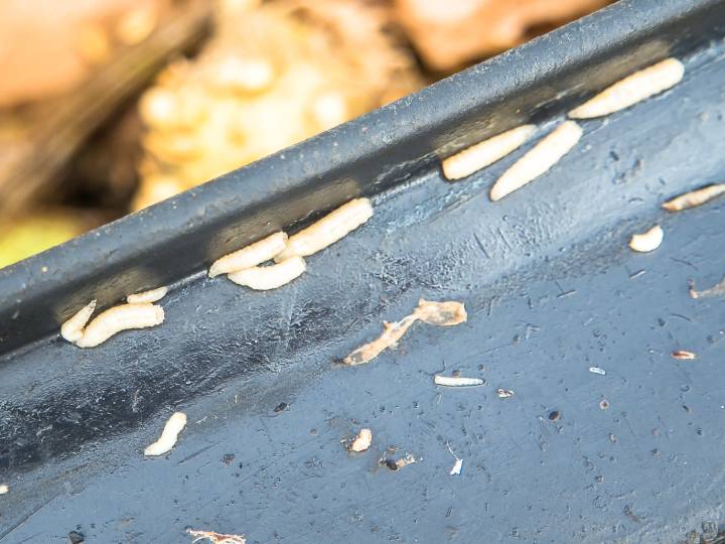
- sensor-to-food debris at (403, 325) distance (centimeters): 13.7
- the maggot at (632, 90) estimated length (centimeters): 1.2
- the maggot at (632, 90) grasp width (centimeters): 0.3
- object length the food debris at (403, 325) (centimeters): 1.3
